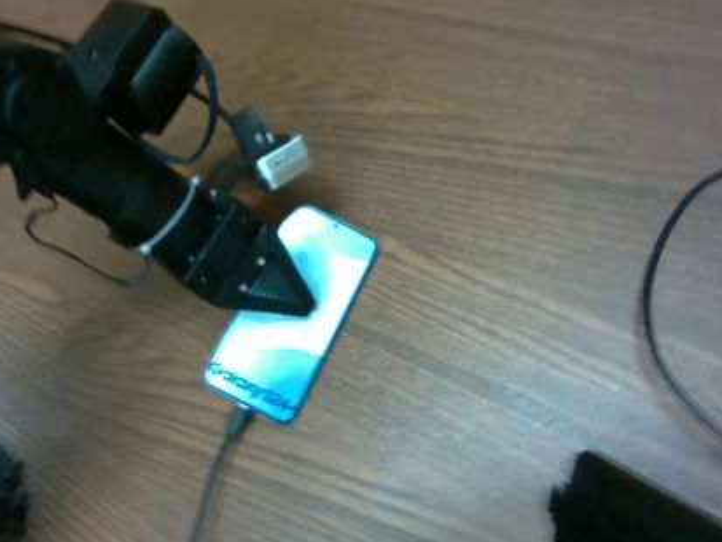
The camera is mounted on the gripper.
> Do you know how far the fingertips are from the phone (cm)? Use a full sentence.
Distance from the claw tips to the phone is estimated at 35.0 centimeters.
